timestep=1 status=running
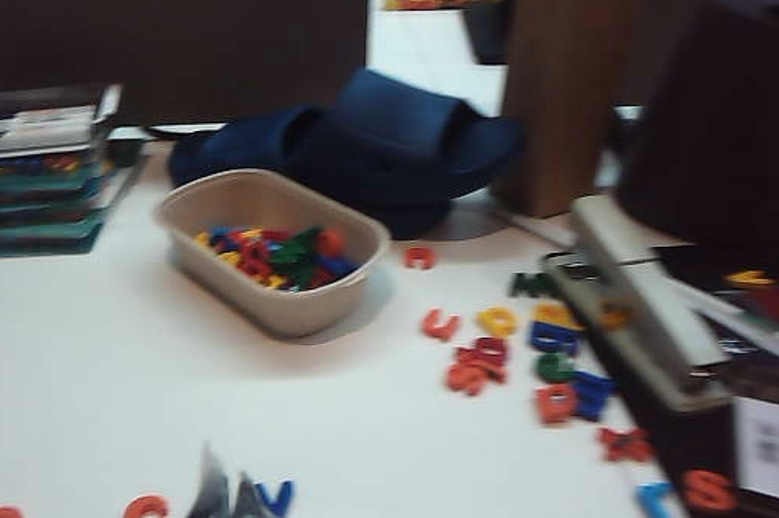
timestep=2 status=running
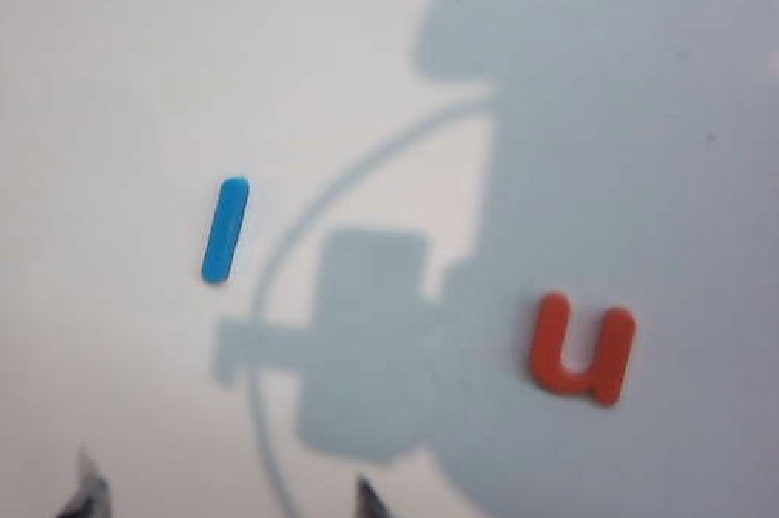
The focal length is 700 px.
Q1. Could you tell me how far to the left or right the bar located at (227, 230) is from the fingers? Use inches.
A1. 0.5 to the left

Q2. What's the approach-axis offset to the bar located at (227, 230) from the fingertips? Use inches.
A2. 4.5

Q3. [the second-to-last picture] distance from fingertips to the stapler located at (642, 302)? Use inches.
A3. 15.8

